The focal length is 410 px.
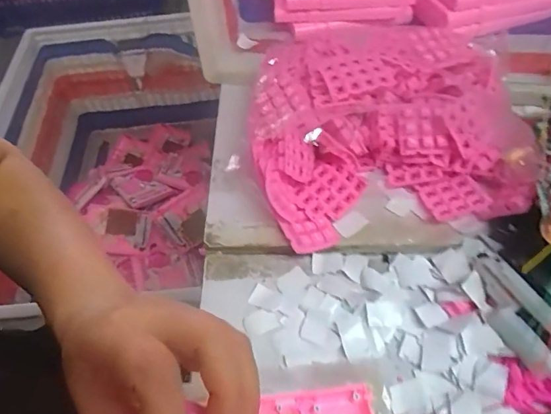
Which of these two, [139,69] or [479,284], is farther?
[139,69]

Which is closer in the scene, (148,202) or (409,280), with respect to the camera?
(409,280)

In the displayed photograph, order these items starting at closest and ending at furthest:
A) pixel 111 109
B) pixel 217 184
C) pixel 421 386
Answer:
1. pixel 421 386
2. pixel 217 184
3. pixel 111 109

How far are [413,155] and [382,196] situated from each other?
4.9 cm

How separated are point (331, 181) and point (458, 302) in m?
0.15

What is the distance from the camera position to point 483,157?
0.41 m

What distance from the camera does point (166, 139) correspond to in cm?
138.4

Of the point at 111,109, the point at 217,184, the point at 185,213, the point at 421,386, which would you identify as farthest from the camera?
the point at 111,109

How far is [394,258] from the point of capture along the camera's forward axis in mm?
388

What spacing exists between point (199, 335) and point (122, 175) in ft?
3.64

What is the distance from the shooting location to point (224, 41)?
1.673 feet

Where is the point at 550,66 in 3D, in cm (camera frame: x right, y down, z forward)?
(30.7, -15.8, 47.0)

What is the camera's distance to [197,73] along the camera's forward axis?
1217 mm

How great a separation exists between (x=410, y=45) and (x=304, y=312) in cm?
28.5

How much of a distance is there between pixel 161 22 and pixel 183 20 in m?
0.07

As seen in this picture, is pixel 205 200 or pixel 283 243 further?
pixel 205 200

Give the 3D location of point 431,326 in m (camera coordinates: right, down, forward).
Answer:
(0.130, 0.099, 0.347)

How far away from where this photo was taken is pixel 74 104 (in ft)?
4.14

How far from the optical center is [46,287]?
27.5 cm

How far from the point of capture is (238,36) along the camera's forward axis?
0.55m

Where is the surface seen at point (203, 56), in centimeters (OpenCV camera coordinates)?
(-9.2, -18.9, 51.0)

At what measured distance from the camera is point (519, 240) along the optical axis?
14.62 inches

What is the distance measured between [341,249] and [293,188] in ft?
0.24
